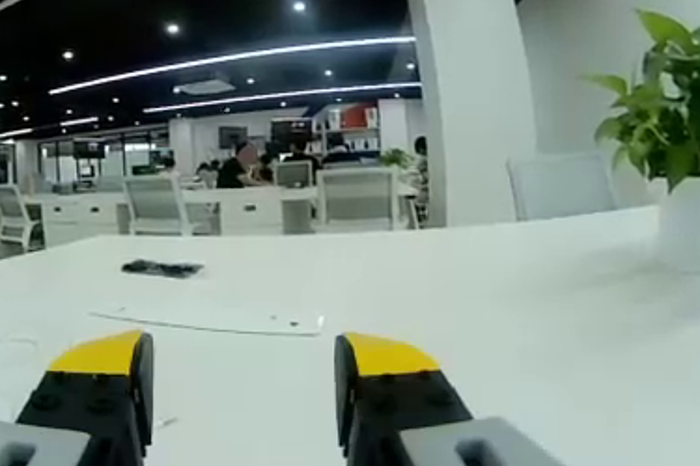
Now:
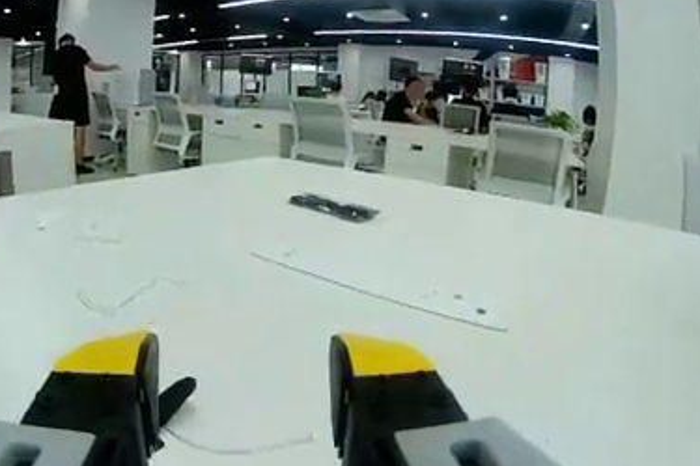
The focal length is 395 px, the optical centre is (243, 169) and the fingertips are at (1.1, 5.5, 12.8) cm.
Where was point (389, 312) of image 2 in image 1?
[218, 338]
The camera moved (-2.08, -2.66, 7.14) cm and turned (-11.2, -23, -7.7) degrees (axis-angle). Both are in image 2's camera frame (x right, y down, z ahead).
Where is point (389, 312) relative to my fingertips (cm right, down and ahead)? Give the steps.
Same point in image 1: (218, 338)
Lens distortion: large, but it mostly cancels out here
Corrected for the turn = (218, 338) rotated by (11.2, 23, 7.7) degrees = (361, 263)
Parallax in y = 263 - 312 = -49 px
Pixels from centre = 263 - 169 = 94 px
Depth = (focal length * move down - pixels from centre * move ahead) / parallax = (395 * (-2.66) - 94 * 7.14) / (-49) = (-1050.7 - 671.16) / (-49) = -1721.86 / (-49) = 35.1 cm
Right of the camera: about 14.3 cm
Down from the camera: about 14.0 cm
From the fingertips = (right, down, depth) - fingertips = (14.3, 14.0, 35.1) - (1.1, 5.5, 12.8) = (13.2, 8.5, 22.3) cm
Between the fingers? no
